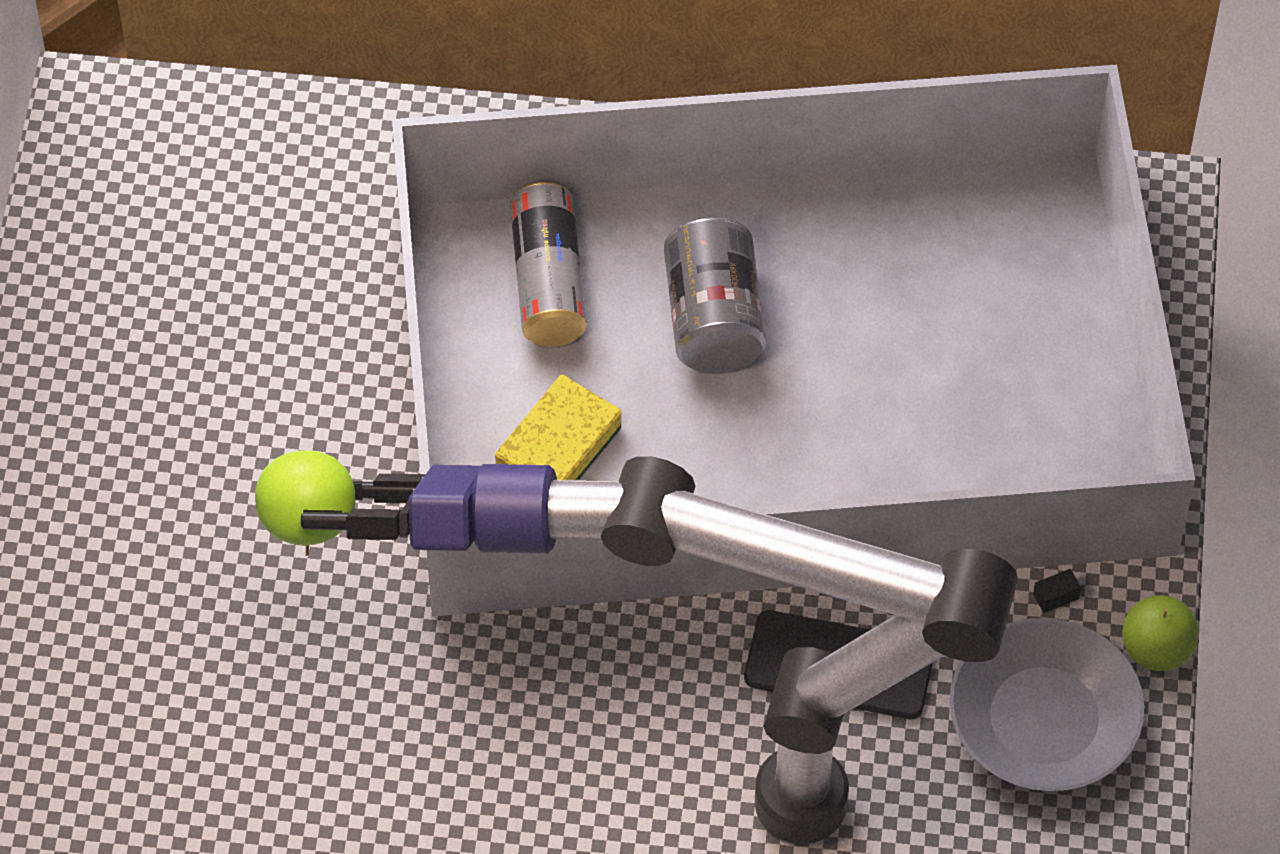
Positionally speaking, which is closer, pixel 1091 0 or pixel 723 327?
pixel 723 327

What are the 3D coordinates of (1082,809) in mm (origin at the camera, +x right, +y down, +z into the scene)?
(343, 296, 3306)

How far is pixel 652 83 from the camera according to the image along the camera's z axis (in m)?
4.146

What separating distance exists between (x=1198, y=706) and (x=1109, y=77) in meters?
0.861

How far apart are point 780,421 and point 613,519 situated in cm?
45.5

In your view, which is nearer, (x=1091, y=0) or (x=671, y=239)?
(x=671, y=239)

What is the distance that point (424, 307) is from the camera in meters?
3.540

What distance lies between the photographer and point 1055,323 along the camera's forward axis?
3.534 metres

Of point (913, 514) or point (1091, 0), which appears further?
point (1091, 0)

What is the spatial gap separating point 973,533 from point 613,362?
0.351 metres

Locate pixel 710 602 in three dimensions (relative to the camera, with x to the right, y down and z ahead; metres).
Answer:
(0.056, 0.140, 3.400)

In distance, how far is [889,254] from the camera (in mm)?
3569

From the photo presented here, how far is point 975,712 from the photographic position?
10.950ft

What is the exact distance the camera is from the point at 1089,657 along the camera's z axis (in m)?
3.360

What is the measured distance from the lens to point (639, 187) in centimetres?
360.1

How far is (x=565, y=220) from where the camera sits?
3530 mm

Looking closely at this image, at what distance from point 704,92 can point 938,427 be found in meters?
0.765
